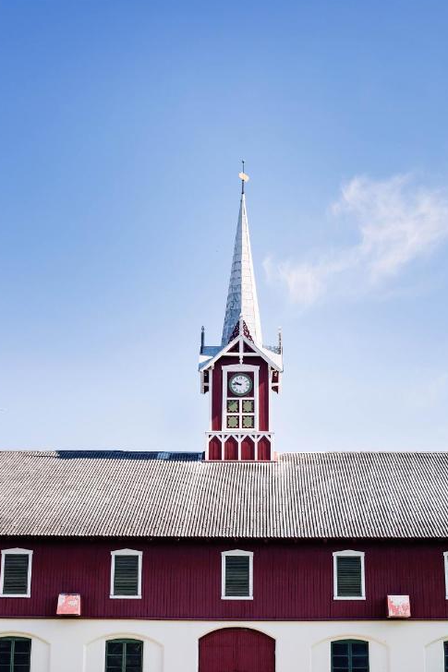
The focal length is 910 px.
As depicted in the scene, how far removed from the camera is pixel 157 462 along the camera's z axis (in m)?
49.4

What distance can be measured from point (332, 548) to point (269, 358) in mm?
13364

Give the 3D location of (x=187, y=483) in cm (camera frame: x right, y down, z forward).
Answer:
(-185, 756, 4679)

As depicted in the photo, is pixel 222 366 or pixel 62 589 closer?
pixel 62 589

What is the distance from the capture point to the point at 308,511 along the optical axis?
43520 mm

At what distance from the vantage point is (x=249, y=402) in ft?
168

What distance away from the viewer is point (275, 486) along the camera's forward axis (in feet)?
153

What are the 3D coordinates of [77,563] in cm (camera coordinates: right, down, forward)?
(-678, 1051, 4208)

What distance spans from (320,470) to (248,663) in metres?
11.5

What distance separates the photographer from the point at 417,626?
40738 millimetres

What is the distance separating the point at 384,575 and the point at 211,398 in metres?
14.8

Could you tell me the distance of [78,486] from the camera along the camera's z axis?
46165mm

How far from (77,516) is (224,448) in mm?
10436

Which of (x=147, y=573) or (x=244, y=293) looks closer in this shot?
(x=147, y=573)

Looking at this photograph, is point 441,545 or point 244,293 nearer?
point 441,545

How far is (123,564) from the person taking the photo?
138ft

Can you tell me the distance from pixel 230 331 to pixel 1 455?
14.9 meters

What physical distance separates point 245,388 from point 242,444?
10.8 feet

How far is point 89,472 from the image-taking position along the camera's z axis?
4804 centimetres

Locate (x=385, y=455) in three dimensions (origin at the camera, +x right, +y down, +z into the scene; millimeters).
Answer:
(8930, 6613, 50273)

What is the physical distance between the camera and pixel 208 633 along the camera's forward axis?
41.1 metres
